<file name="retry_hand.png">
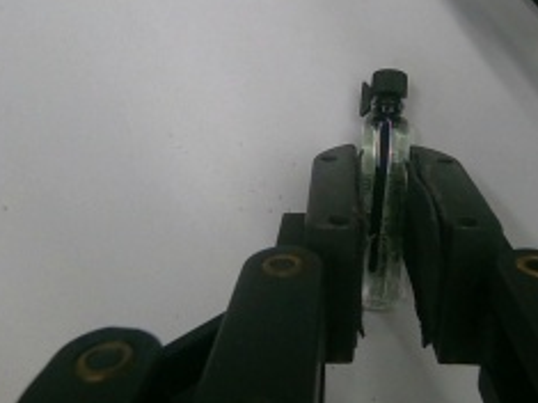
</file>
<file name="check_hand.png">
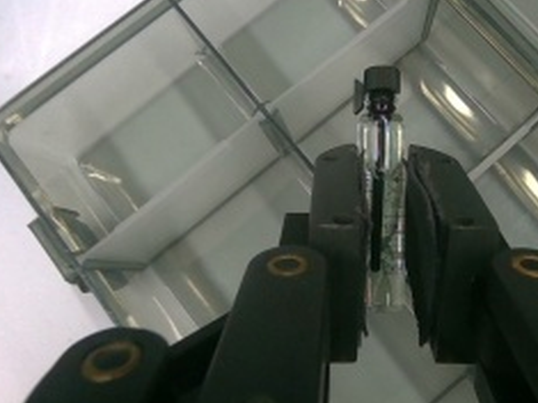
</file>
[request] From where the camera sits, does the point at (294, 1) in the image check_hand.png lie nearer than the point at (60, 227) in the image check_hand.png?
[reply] no
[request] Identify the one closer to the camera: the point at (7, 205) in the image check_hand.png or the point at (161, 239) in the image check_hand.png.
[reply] the point at (161, 239) in the image check_hand.png
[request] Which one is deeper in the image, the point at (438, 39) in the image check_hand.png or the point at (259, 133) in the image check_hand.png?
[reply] the point at (438, 39) in the image check_hand.png
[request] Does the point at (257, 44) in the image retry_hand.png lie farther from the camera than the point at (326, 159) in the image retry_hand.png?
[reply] yes
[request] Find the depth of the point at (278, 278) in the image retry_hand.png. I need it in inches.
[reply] 2.7 inches
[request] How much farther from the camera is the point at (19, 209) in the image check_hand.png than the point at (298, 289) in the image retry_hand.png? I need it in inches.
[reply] 4.8 inches
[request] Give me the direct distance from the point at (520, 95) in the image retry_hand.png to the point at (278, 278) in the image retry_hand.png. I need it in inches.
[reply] 2.9 inches
